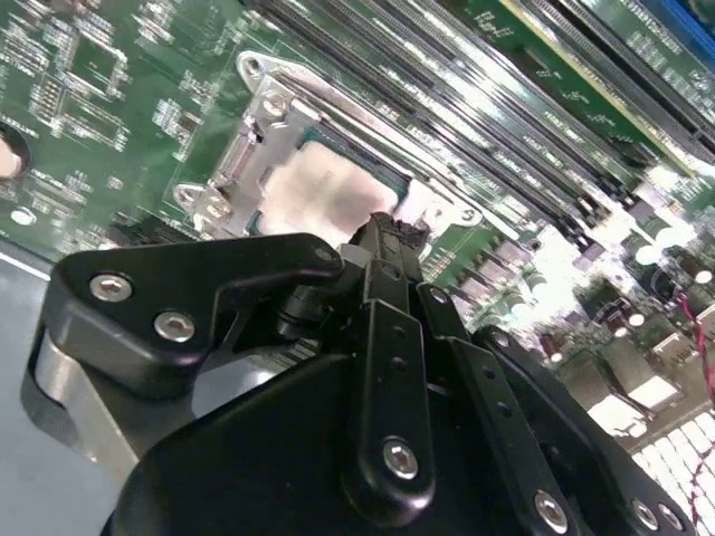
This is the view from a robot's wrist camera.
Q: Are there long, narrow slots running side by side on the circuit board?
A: Yes, several long, narrow slots run side by side on the board.
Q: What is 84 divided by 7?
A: 84 divided by 7 is 12.
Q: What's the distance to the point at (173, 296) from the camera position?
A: 7.5 cm.
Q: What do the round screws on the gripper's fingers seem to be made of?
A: Shiny metal
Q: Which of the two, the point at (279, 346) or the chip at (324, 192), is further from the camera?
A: The chip at (324, 192), I'd say.
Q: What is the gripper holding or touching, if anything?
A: It doesn't clearly hold anything; its fingertips are close to the edge of the square processor, but it's hard to tell if they touch it.
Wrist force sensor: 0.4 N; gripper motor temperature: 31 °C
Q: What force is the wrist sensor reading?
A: The wrist force sensor reads 0.4 N.
